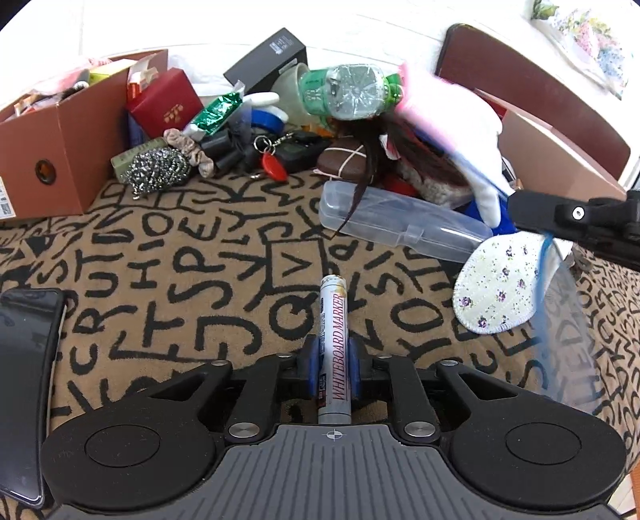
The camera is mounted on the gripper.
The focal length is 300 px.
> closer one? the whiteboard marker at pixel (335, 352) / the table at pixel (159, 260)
I'd say the whiteboard marker.
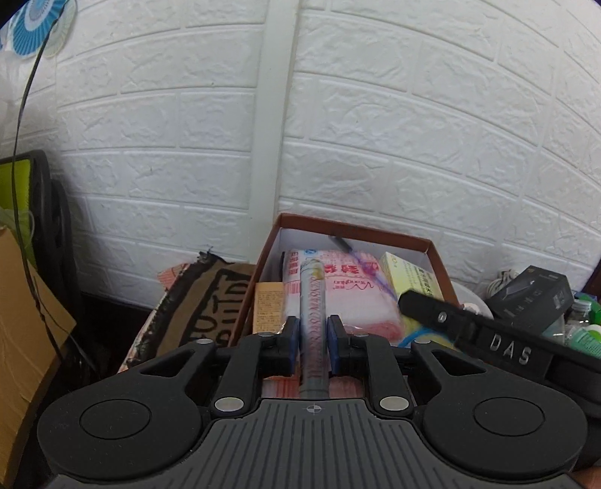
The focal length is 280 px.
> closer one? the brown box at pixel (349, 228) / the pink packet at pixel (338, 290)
I'd say the pink packet.
